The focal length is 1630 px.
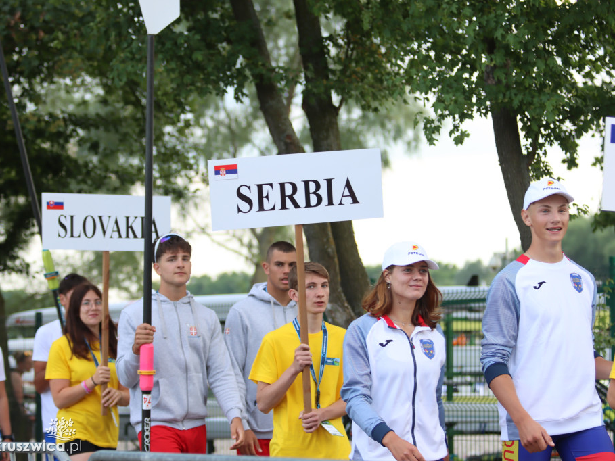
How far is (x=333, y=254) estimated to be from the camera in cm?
2067

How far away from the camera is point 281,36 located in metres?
51.4

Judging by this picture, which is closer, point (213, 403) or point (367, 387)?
point (367, 387)

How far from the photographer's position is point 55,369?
11.9 metres

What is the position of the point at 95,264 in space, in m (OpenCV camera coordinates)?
(-8.18, 1.32, 62.80)

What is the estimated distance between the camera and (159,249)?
11.0 m

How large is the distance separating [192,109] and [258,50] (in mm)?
8189

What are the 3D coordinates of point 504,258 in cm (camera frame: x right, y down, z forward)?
(487, 69, 4024)

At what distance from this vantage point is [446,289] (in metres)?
25.1

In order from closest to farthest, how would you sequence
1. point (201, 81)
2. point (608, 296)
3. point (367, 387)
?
point (367, 387), point (608, 296), point (201, 81)

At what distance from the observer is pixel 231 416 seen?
34.8 feet

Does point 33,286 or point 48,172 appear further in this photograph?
point 33,286

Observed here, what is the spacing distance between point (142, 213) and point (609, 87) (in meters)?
6.19

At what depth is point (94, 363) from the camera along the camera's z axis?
1224 cm

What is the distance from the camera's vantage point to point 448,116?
52.1 feet

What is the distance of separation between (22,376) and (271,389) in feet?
54.6

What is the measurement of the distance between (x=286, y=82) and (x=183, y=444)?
10.7m

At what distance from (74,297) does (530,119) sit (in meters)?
5.43

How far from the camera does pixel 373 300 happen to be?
8.80 m

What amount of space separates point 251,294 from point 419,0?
5407mm

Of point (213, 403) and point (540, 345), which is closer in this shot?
point (540, 345)

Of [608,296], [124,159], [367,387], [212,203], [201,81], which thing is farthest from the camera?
[124,159]

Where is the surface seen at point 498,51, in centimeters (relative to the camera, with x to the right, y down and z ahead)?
(180, -169, 1534)
